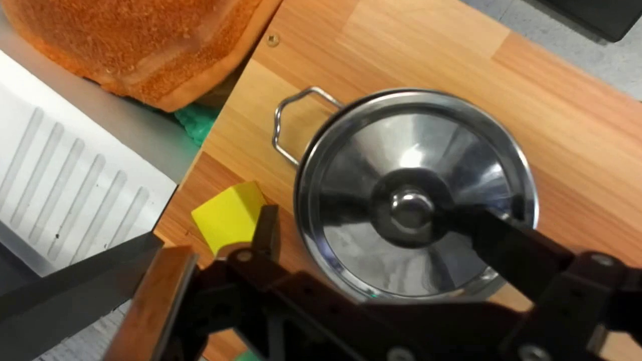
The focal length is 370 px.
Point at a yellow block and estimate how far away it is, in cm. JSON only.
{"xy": [230, 212], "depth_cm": 18.6}
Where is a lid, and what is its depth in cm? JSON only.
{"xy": [381, 150], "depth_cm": 17.0}
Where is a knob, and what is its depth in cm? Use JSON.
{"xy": [412, 209], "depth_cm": 17.1}
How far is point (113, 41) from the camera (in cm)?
22.5
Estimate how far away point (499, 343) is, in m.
0.087
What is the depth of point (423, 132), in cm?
16.6
